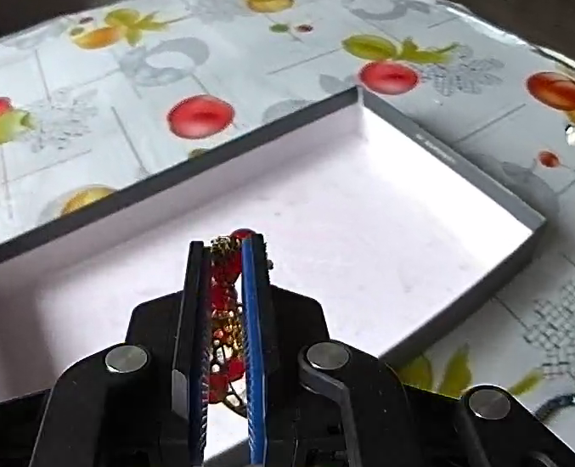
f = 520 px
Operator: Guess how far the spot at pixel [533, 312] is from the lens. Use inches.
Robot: Roughly 10.9in from the viewpoint.
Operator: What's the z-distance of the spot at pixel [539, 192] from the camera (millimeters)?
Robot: That's 335mm.
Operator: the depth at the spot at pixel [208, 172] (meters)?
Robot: The camera is 0.327m from the spot at pixel [208, 172].
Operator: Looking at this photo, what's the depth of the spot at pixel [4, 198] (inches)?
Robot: It's 14.0in away.
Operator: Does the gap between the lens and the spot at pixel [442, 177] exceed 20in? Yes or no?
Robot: No
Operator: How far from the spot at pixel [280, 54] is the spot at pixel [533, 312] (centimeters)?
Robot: They're about 32.5cm apart.
